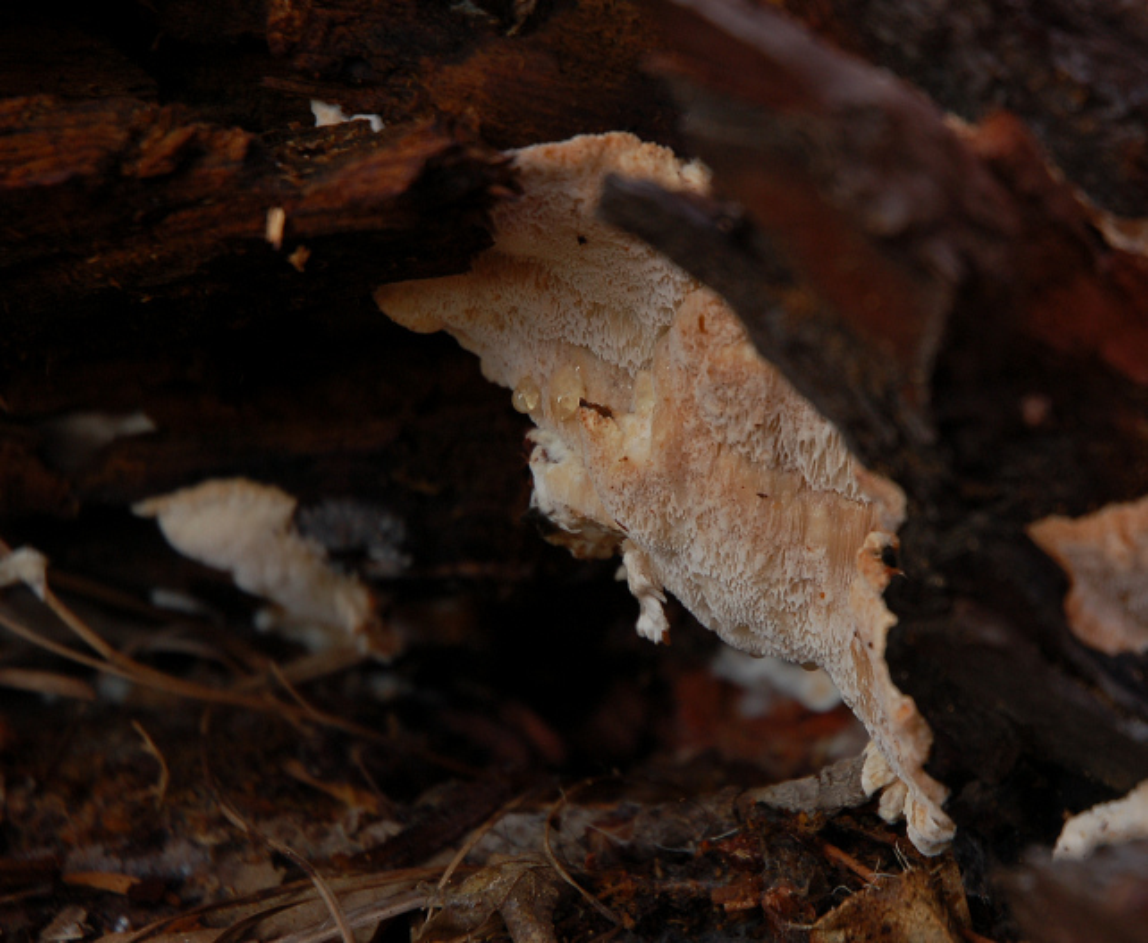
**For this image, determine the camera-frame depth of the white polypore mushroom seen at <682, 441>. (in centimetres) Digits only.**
8.8

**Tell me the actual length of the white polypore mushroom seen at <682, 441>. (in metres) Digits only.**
0.060

